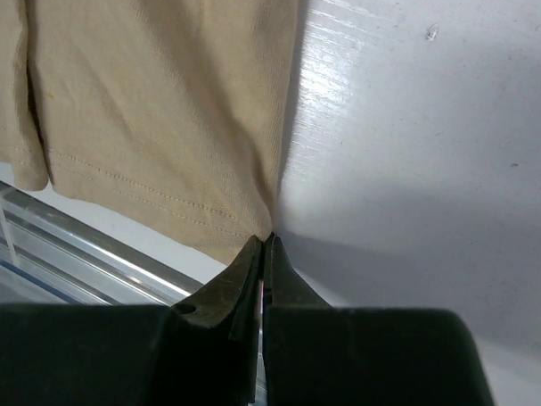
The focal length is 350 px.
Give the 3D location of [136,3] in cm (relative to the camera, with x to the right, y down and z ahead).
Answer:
(-4.6, -6.8, 11.9)

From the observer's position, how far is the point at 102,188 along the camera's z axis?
175mm

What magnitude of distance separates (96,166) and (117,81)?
0.155 feet

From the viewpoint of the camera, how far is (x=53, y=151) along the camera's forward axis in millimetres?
179

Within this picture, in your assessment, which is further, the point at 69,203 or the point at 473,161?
the point at 69,203

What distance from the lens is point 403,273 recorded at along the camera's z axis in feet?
0.43

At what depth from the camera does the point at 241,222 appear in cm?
14.6

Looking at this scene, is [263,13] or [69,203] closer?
[263,13]

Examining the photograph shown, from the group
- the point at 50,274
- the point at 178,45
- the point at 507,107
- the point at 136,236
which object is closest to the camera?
the point at 507,107

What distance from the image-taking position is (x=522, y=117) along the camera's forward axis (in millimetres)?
94

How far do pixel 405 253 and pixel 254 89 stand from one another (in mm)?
80

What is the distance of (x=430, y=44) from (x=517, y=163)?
4.3cm

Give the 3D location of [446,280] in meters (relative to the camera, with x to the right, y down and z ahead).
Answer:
(0.064, 0.028, 0.125)

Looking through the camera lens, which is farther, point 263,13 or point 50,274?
point 50,274

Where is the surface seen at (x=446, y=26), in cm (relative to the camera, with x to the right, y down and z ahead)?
(4.7, -4.7, 9.2)

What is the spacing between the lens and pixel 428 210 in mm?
116

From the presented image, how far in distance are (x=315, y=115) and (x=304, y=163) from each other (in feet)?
0.06

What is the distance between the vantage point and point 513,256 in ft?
0.36

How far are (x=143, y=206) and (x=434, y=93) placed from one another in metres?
0.13

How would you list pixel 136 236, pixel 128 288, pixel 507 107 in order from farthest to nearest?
pixel 128 288 > pixel 136 236 > pixel 507 107

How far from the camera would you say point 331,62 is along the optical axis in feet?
0.35

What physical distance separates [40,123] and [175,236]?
8.8 centimetres

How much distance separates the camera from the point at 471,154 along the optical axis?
103 millimetres
